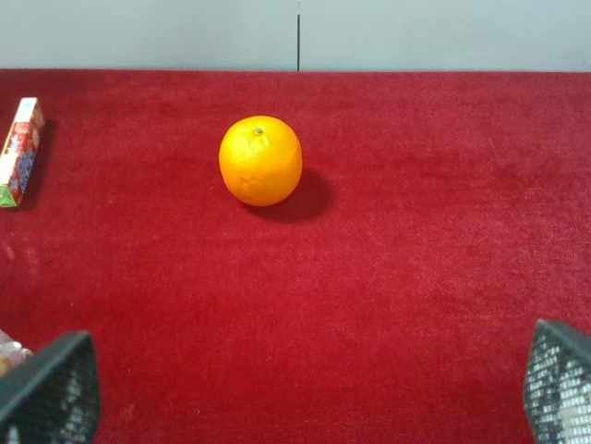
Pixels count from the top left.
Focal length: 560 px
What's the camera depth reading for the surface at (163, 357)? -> 415 millimetres.
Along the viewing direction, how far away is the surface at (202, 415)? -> 387 millimetres.
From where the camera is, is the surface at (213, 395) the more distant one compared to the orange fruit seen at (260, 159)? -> No.
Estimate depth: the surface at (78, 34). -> 665 millimetres.
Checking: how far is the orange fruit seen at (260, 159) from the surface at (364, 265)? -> 124 millimetres.
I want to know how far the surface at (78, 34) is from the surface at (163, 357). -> 435 millimetres.
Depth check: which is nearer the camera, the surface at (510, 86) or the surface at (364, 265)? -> The surface at (364, 265).
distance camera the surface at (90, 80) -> 639 millimetres.
